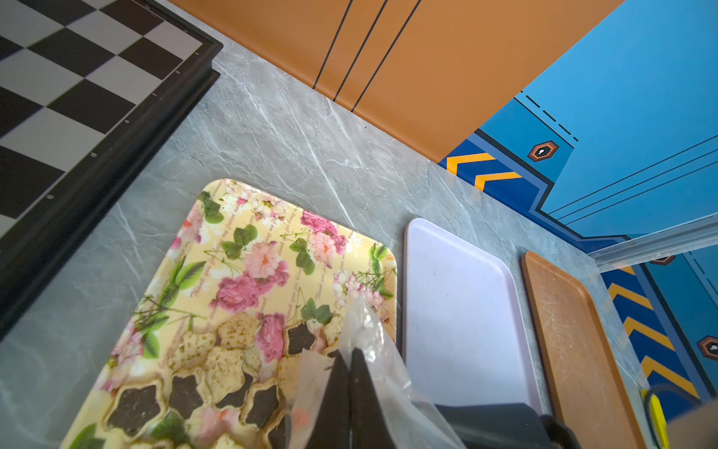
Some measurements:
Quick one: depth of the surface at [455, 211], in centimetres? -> 43.5 centimeters
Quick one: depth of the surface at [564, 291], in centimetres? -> 50.3 centimeters
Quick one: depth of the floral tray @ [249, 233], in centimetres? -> 23.7 centimeters
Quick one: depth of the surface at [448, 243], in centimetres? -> 38.1 centimeters
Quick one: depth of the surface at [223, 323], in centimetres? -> 19.3 centimeters
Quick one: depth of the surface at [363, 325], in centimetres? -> 10.5 centimeters
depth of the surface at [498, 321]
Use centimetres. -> 36.4 centimeters
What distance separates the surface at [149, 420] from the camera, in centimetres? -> 15.6 centimeters
